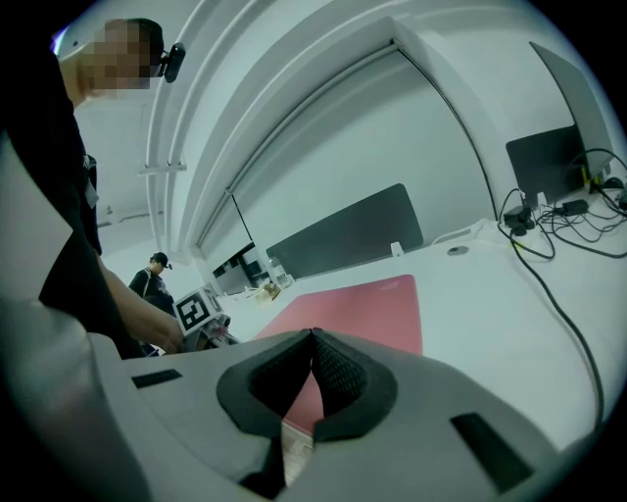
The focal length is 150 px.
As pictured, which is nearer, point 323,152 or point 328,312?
point 328,312

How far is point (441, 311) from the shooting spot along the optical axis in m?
0.205

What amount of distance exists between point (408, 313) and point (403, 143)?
77.8cm

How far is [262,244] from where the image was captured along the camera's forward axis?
1.380m

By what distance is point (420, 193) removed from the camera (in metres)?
0.608

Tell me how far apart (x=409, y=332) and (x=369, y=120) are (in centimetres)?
93.7

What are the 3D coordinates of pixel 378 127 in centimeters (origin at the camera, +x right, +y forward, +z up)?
(34.2, 59.2, 65.3)

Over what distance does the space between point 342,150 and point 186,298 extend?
935 mm

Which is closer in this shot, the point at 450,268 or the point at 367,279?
the point at 450,268

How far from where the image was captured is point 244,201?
1.328 meters

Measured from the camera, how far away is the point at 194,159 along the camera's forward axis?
105.4 cm

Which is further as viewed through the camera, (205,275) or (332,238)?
(205,275)

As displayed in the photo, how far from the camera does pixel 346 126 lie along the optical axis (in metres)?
0.672

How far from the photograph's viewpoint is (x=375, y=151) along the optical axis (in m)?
0.648

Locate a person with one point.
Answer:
(151,278)

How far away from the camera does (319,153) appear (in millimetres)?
809

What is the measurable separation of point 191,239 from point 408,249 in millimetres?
3024

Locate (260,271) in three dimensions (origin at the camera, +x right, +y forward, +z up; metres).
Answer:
(-0.797, 2.185, -0.255)
